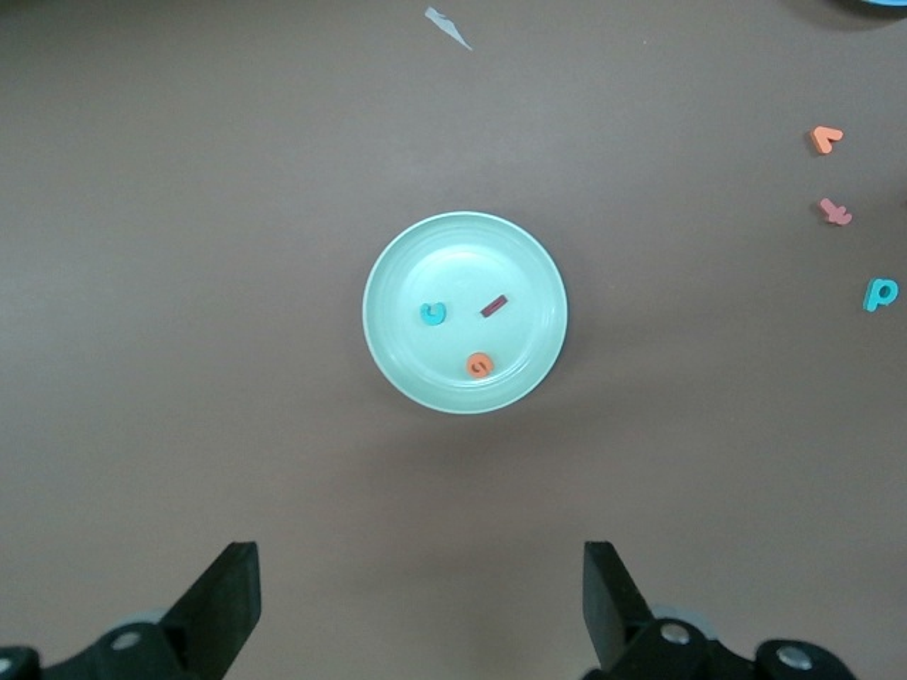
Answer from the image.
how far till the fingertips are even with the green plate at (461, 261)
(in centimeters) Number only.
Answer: 39
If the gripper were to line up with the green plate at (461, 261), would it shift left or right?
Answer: right
